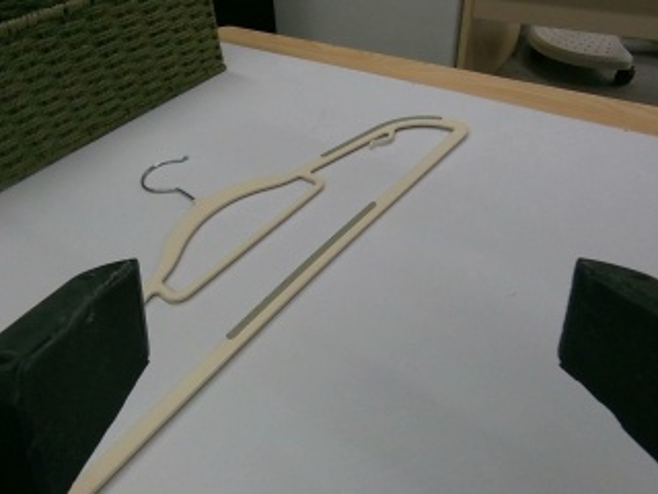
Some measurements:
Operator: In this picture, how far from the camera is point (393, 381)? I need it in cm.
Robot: I'd estimate 23.3 cm.
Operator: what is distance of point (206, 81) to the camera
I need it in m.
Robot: That's 0.521 m.
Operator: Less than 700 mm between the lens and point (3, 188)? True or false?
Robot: True.
